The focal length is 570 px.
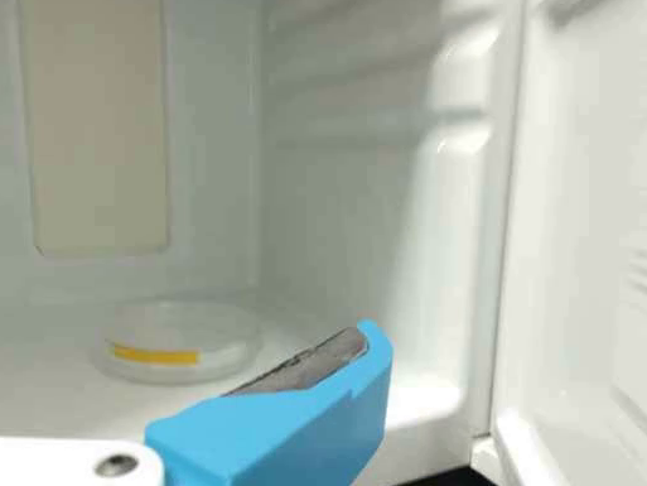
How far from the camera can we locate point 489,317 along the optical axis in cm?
27.8

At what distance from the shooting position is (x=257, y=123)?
1.569ft

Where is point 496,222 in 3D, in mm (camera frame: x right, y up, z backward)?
(80, 9, -270)

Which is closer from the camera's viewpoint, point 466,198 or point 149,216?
point 466,198

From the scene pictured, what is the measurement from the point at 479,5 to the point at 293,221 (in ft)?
0.729

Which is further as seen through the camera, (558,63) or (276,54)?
(276,54)

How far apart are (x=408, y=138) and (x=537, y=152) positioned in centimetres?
7.9

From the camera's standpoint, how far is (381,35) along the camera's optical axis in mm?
333

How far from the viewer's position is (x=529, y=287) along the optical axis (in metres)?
0.263

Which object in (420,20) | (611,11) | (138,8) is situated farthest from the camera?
(138,8)

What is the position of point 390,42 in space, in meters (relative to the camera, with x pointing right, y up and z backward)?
(0.037, 0.112, -0.326)

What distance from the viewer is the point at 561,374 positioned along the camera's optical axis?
9.44 inches

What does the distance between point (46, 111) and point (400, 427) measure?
0.323 m

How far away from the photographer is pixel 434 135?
0.297 metres

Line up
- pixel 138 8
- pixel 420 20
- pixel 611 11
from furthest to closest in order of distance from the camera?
pixel 138 8 > pixel 420 20 > pixel 611 11

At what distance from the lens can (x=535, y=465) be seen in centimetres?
24.7

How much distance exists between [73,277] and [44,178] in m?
0.078

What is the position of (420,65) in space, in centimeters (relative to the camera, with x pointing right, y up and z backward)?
(5.0, 9.2, -30.4)

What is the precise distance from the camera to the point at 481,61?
0.874ft

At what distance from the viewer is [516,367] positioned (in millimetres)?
272

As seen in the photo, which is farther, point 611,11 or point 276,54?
point 276,54

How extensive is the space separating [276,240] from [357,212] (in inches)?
4.91
